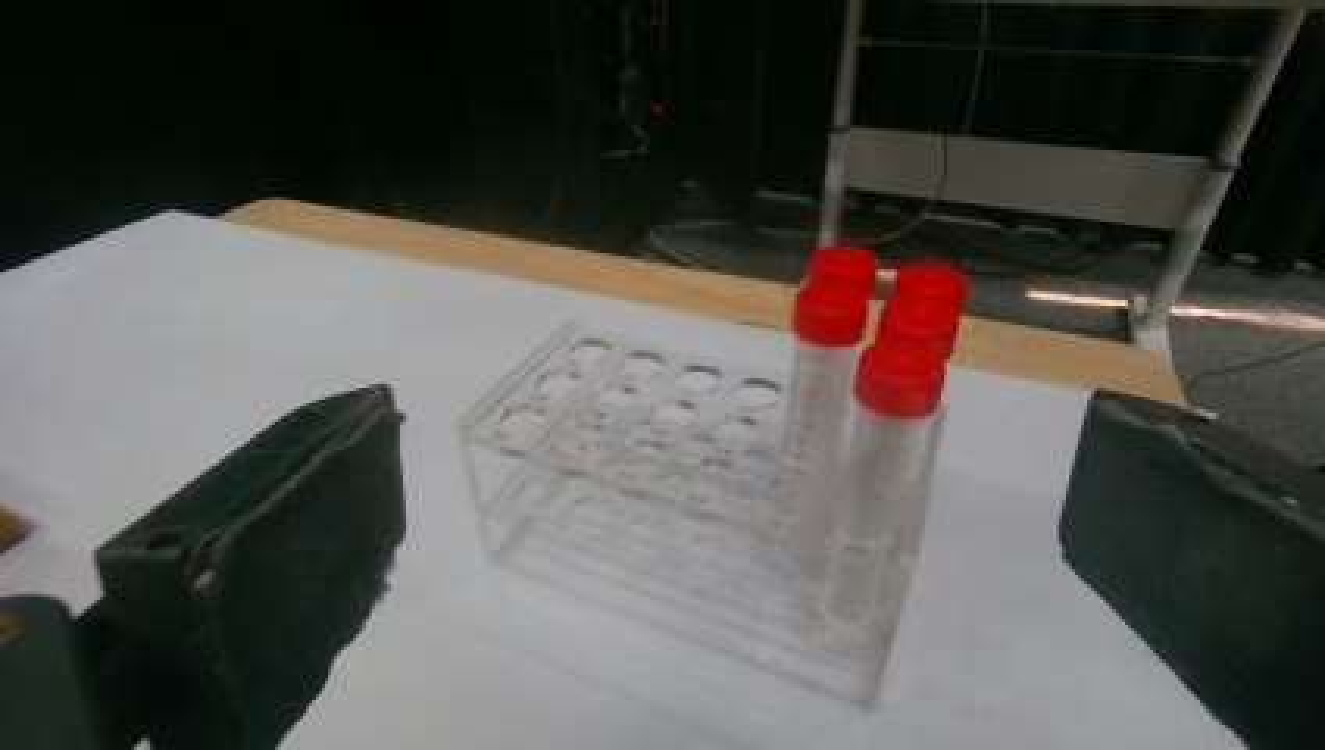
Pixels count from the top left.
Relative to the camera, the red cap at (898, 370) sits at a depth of 163 millimetres.
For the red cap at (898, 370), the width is 21 millimetres.
